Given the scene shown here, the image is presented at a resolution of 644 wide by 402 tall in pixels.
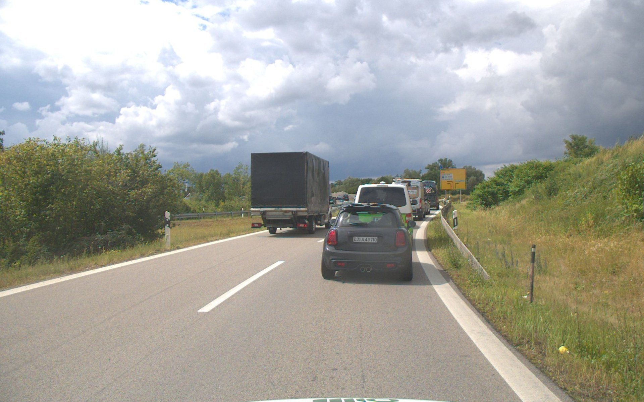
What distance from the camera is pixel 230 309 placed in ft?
24.7

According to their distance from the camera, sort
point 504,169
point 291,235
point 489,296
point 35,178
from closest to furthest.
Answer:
point 489,296
point 35,178
point 291,235
point 504,169

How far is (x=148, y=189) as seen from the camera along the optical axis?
76.8ft

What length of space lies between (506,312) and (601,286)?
3.82 meters

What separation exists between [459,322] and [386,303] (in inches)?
48.9

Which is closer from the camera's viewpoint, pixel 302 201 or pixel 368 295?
pixel 368 295

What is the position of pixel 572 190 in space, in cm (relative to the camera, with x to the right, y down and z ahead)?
(1204, -33, 2660)

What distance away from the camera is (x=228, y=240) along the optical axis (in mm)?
19810

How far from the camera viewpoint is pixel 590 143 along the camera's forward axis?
6955cm

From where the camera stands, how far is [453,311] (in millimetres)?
7821

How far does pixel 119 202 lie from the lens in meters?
22.2

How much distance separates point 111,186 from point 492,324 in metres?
17.5

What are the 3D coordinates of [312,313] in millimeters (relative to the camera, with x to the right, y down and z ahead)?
(-195, 1494, 7341)

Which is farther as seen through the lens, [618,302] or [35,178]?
[35,178]

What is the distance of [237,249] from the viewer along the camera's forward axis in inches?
651

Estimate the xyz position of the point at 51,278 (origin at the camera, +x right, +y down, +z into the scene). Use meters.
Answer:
(-5.35, 1.50, 10.51)

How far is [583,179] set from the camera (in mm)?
27903

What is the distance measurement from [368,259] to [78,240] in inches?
660

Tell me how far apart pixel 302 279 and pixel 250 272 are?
144 centimetres

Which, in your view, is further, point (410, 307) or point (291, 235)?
point (291, 235)

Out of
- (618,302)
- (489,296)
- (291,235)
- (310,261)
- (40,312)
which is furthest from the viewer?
(291,235)

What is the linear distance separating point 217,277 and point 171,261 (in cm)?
313

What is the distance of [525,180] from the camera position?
54965mm
